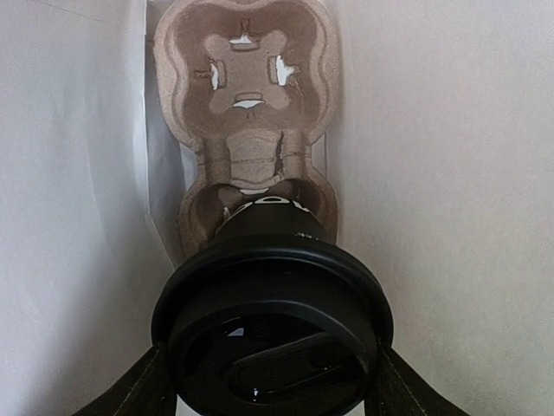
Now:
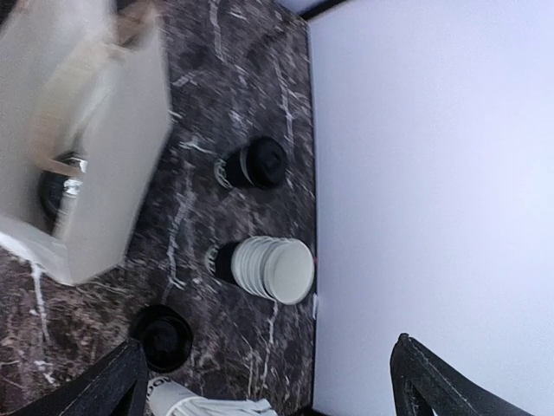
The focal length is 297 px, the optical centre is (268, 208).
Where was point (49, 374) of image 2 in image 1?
out of view
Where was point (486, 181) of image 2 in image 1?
out of view
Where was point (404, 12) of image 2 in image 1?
out of view
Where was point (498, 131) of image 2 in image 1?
out of view
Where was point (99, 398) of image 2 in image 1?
on the gripper
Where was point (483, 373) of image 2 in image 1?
out of view
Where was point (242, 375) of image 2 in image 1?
out of view
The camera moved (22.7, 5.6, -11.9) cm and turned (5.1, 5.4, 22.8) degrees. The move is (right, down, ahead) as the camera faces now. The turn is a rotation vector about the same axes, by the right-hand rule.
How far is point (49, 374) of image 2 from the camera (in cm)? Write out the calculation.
Same point in image 1: out of view, so can't triangulate
Depth by eye ~ 30.1 cm
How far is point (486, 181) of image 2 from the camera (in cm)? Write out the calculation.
Same point in image 1: out of view, so can't triangulate
Depth by eye ~ 46.2 cm
